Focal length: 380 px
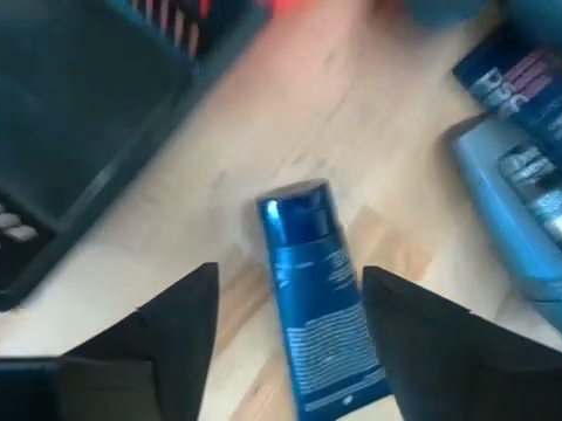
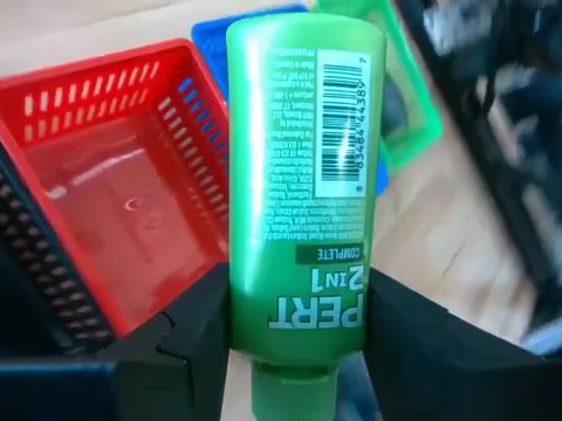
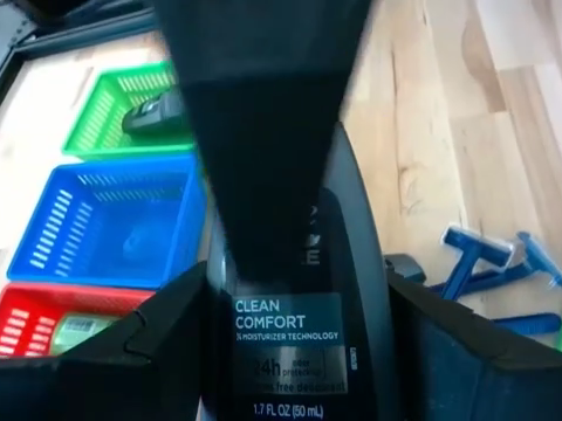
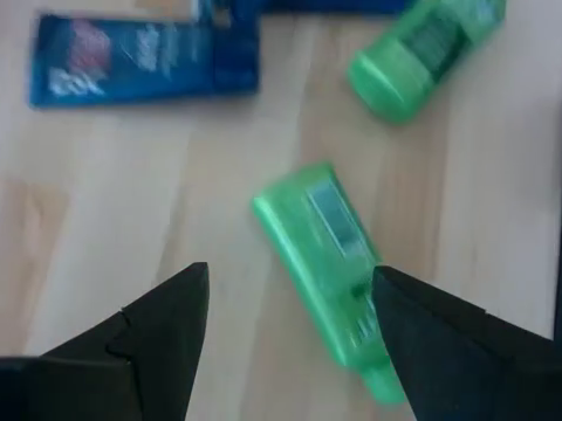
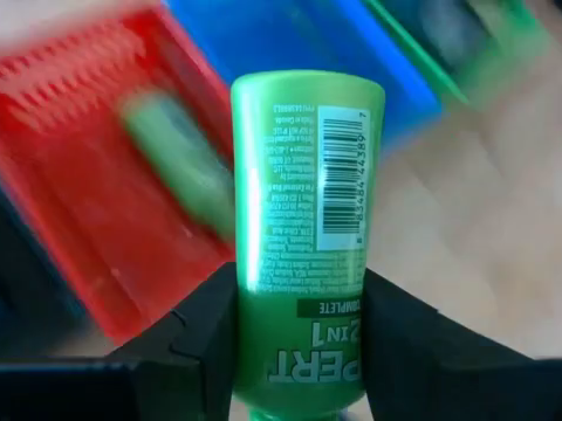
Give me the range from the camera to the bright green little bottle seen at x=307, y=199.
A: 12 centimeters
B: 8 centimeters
B: 8 centimeters
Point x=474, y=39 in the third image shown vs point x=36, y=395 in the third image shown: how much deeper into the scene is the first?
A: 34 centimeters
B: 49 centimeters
A: 34 centimeters
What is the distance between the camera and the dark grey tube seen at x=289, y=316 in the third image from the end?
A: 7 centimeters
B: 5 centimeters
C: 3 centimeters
A: 7 centimeters
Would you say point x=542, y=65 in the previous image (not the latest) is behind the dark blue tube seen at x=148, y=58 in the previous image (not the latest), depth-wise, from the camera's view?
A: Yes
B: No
A: Yes
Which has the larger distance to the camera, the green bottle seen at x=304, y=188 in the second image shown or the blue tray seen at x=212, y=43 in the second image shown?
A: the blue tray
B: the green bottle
A: the blue tray
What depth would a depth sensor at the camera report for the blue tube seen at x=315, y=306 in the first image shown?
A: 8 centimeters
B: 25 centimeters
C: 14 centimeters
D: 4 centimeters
C: 14 centimeters
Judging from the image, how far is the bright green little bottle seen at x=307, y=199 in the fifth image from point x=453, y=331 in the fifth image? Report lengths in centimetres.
4 centimeters
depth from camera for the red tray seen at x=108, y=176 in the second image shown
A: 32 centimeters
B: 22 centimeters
B: 22 centimeters
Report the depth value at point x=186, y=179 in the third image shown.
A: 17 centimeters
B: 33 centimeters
B: 33 centimeters
